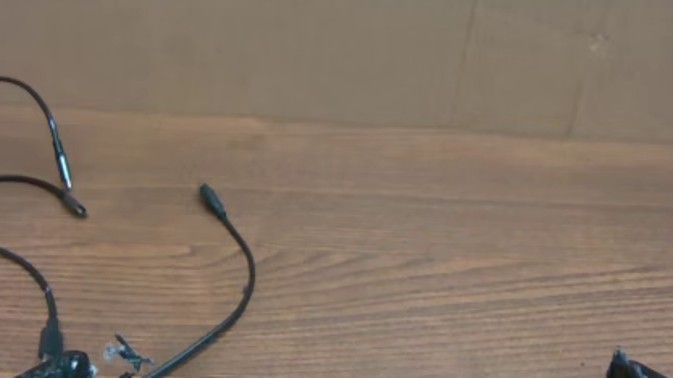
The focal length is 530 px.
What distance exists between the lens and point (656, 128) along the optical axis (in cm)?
63.2

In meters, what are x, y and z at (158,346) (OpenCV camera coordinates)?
(-0.105, 0.094, 0.314)

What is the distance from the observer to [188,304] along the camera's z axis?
1.137ft

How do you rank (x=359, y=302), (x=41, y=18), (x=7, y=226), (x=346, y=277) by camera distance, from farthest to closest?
(x=41, y=18) > (x=7, y=226) > (x=346, y=277) > (x=359, y=302)

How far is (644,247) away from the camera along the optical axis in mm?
434

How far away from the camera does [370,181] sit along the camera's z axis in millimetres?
504

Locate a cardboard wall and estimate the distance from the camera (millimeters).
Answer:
[486, 16], 571 millimeters

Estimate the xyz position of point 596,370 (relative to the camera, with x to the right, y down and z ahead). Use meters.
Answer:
(0.160, 0.112, 0.314)

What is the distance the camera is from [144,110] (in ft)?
2.03

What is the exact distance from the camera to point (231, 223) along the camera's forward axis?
43.1 cm

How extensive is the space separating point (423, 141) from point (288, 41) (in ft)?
0.61

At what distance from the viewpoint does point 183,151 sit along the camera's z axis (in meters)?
0.54

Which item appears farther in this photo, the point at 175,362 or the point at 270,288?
the point at 270,288

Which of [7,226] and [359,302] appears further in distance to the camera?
[7,226]

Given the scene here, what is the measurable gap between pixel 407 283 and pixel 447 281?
0.100 ft

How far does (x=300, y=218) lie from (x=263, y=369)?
15.9 centimetres

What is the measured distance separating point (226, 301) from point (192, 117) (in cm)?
32.0

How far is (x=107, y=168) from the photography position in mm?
495
